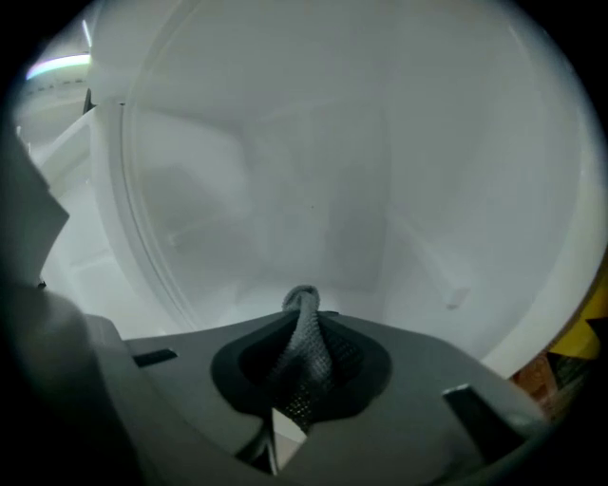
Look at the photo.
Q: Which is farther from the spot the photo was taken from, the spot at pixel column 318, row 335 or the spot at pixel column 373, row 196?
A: spot at pixel column 373, row 196
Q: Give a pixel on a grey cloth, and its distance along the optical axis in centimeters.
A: column 306, row 357, 7.6 centimetres
